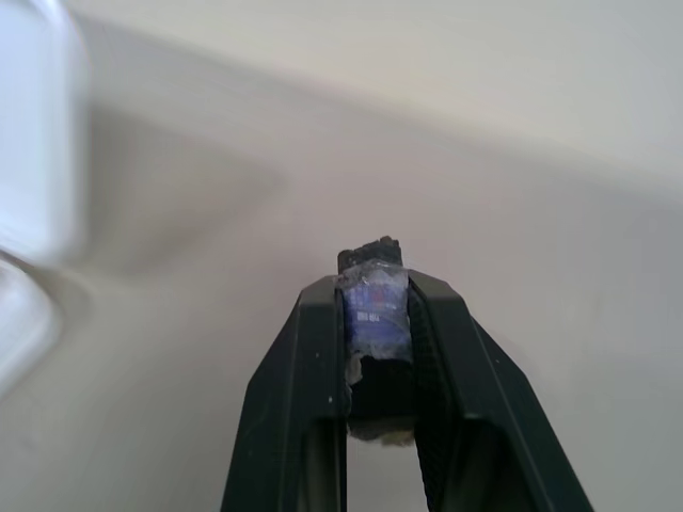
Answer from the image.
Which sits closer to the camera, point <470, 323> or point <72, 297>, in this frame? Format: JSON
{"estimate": "point <470, 323>"}
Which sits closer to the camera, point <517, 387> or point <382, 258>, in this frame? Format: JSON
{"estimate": "point <517, 387>"}
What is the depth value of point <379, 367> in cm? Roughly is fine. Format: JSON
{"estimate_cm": 8}
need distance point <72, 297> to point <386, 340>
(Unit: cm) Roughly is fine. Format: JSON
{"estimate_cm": 15}
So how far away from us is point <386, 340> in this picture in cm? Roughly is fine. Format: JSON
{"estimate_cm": 8}
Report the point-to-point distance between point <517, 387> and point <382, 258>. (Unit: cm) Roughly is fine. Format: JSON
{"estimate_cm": 4}
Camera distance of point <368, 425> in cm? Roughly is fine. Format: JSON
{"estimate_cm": 7}
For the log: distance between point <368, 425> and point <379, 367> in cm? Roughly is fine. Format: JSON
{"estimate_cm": 1}
